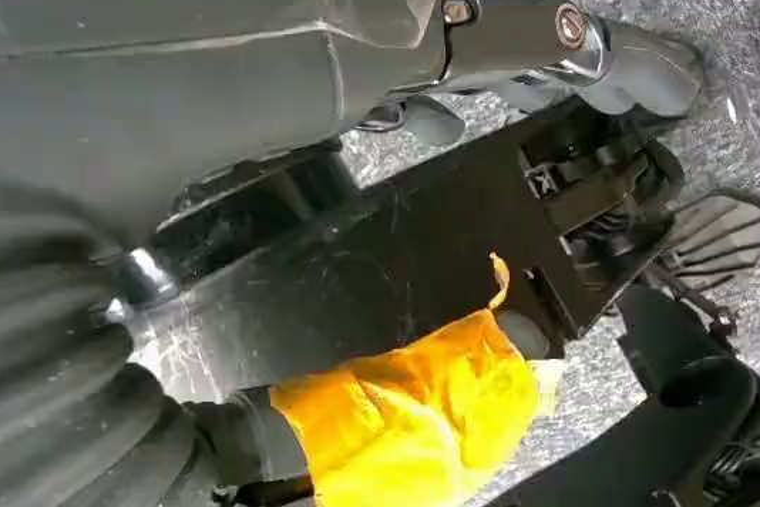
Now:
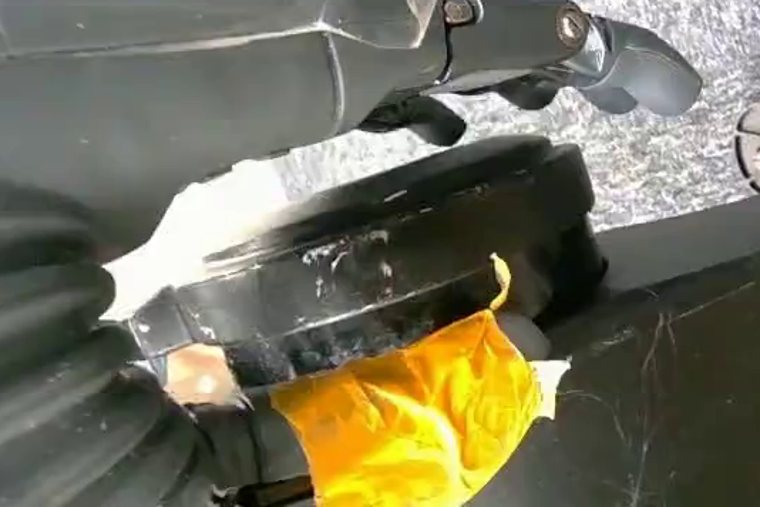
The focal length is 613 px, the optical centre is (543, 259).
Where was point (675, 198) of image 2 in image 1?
hidden
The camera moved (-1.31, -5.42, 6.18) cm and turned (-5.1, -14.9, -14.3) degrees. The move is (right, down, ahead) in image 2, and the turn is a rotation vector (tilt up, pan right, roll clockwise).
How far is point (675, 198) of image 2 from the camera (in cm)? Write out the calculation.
Same point in image 1: hidden, so can't triangulate
Estimated depth: about 62.1 cm
